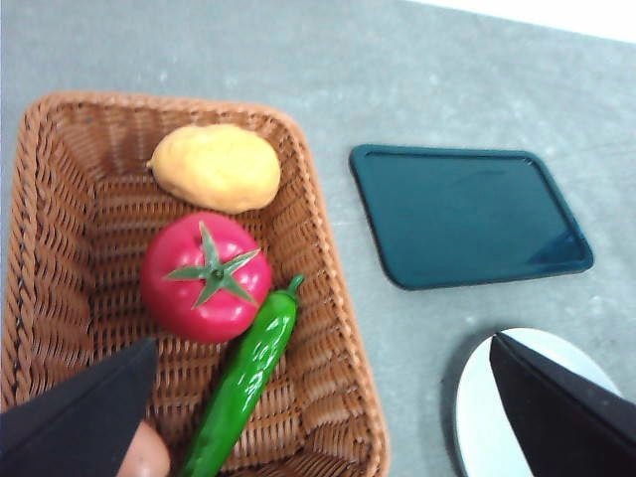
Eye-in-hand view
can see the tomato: Yes
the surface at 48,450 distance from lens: 8.1 centimeters
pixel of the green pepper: 243,382
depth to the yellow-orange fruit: 31.8 centimeters
